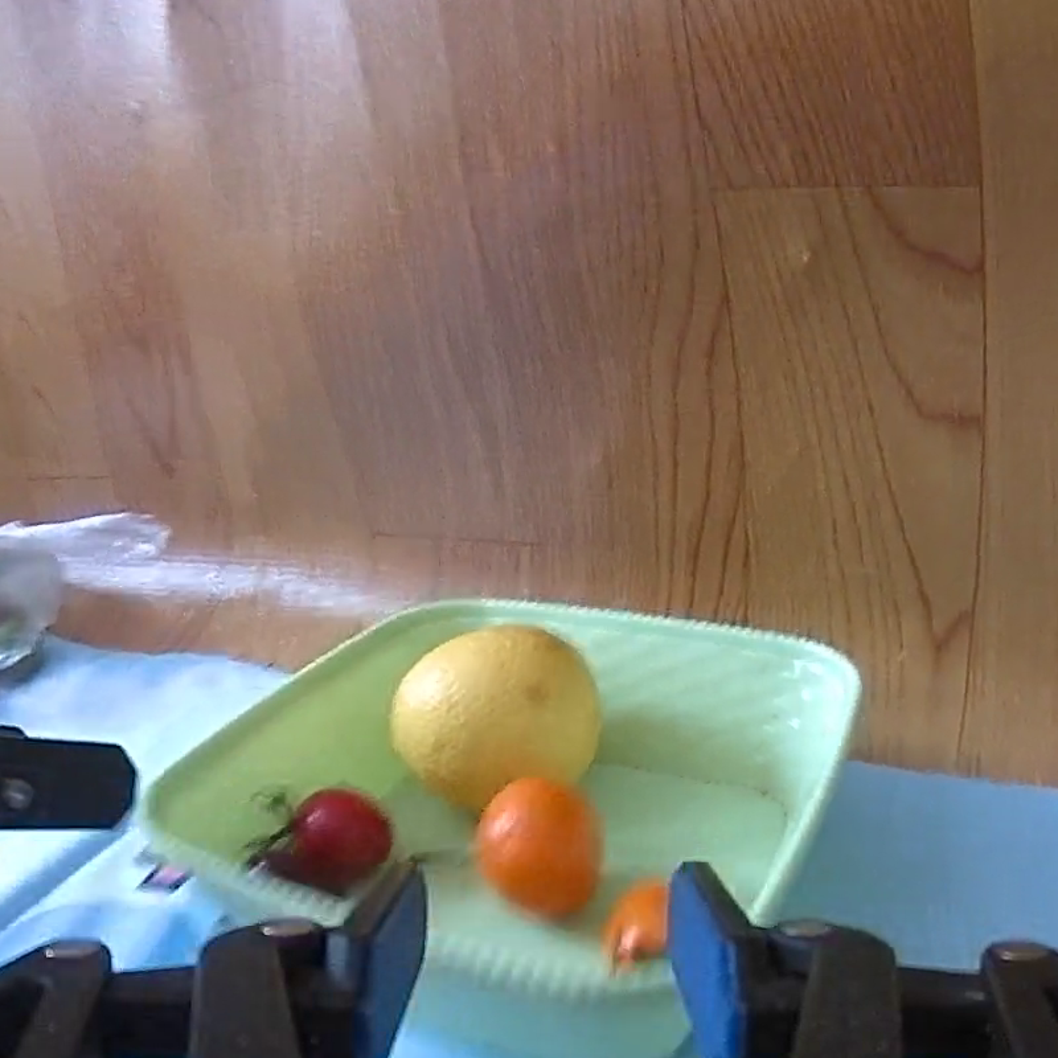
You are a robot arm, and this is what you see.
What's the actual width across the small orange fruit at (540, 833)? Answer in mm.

Around 36 millimeters.

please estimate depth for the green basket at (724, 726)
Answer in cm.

Around 32.9 centimeters.

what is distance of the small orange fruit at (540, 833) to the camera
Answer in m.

Around 0.266 meters.

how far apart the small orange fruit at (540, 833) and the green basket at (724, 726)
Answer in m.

Around 0.092 meters.

